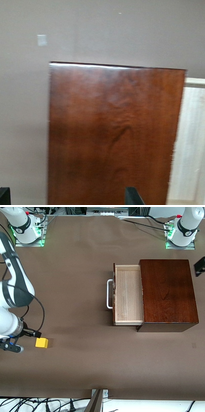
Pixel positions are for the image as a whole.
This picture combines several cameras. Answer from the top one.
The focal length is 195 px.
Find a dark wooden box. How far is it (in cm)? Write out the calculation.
Location: (115, 142)
Edges: (47, 142), (173, 149)
Size in the image = √((173 - 47)² + (149 - 142)²) = 126 px
True size ≈ 25.1 cm
Distance from the camera = focal length · true size / size in the image = 195 · 25.1 / 126 = 38.8 cm
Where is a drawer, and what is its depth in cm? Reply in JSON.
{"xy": [198, 146], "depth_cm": 48.2}
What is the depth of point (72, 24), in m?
0.54
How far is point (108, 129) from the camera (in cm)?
38.2
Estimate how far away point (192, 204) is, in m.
0.49
